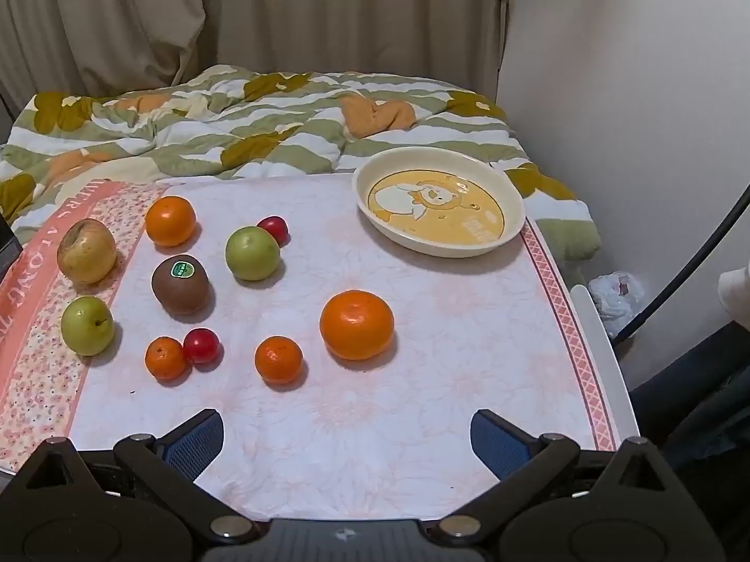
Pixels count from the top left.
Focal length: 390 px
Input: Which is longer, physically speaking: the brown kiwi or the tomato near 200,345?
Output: The brown kiwi.
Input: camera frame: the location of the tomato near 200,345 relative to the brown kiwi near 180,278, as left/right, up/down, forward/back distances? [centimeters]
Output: Right by 3.0 centimeters, down by 5.7 centimeters, back by 2.4 centimeters.
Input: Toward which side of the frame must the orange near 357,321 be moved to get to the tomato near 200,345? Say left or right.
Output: Left.
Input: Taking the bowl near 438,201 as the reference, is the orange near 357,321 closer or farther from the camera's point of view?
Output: Closer.
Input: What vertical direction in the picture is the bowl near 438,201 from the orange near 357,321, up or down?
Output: Up.
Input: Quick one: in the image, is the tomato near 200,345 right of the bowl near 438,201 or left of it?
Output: Left.
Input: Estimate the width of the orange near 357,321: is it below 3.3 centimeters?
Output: No.
